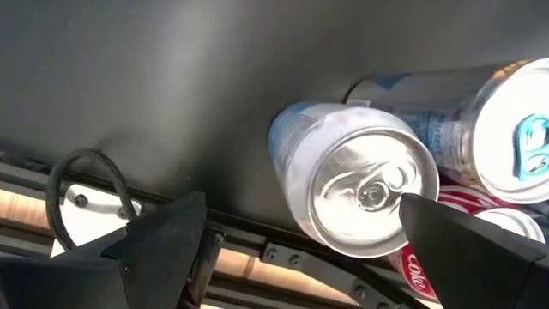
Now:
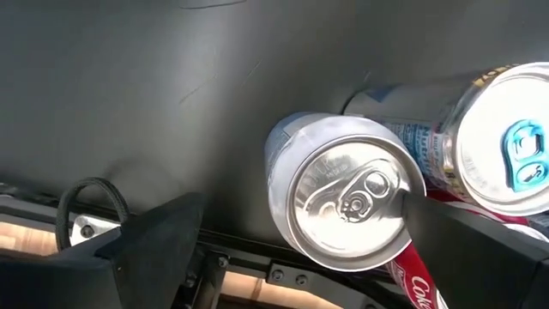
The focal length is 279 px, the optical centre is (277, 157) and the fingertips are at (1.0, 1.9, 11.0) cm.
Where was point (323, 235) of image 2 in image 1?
[337, 222]
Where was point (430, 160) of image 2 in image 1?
[443, 146]
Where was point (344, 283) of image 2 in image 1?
[336, 264]
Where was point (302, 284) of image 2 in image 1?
[295, 264]
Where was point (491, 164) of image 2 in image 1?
[500, 154]
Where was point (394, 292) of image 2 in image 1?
[382, 275]
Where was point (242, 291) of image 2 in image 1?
[234, 268]
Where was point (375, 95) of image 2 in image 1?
[383, 83]
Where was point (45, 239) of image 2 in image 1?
[32, 206]
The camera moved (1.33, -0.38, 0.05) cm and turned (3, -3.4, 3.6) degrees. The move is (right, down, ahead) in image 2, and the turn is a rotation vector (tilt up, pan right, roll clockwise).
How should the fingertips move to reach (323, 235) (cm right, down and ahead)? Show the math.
Same point in image 1: (337, 222)
Lens distortion: small
Without the rotation = (337, 222) rotated by (-3, 3.4, -3.6) degrees = (360, 234)
Shift in x = 360 - 323 = 37 px
Pixels from centre = 360 - 277 = 83 px
Depth = (focal length × move right - pixels from centre × move ahead) / shift = (279 × 1.33 - 83 × 0.05) / 37 = (371.07 - 4.15) / 37 = 366.92 / 37 = 9.9 cm
Right of the camera = (x - centre x) × depth / focal length = (323 - 277) × 9.9 / 279 = 1.6 cm
Down from the camera = (y - centre y) × depth / focal length = (235 - 157) × 9.9 / 279 = 2.8 cm
Offset = (right, down, depth) - fingertips = (1.6, 2.8, 9.9) - (1.0, 1.9, 11.0) = (0.6, 0.9, -1.1) cm
Is that point where the fingertips would close? yes
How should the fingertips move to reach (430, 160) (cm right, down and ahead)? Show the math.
Same point in image 1: (443, 146)
Lens distortion: small
Without the rotation = (443, 146) rotated by (-3, 3.4, -3.6) degrees = (465, 149)
Shift in x = 465 - 430 = 35 px
Pixels from centre = 465 - 277 = 188 px
Depth = (focal length × move right - pixels from centre × move ahead) / shift = (279 × 1.33 - 188 × 0.05) / 35 = (371.07 - 9.4) / 35 = 361.67 / 35 = 10.3 cm
Right of the camera = (x - centre x) × depth / focal length = (430 - 277) × 10.3 / 279 = 5.6 cm
Down from the camera = (y - centre y) × depth / focal length = (160 - 157) × 10.3 / 279 = 0.1 cm
Offset = (right, down, depth) - fingertips = (5.6, 0.1, 10.3) - (1.0, 1.9, 11.0) = (4.6, -1.8, -0.7) cm
Is that point where the fingertips would close? no
